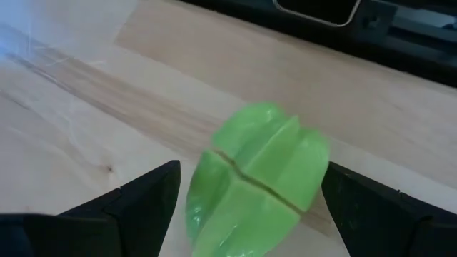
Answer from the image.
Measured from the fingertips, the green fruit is 2 centimetres away.
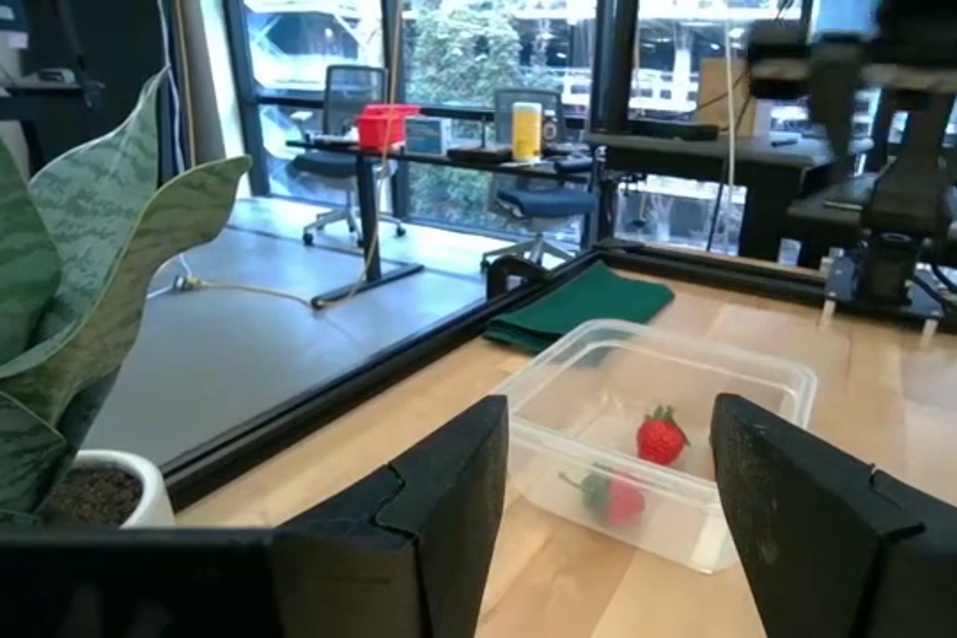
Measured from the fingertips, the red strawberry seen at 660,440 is 28 centimetres away.
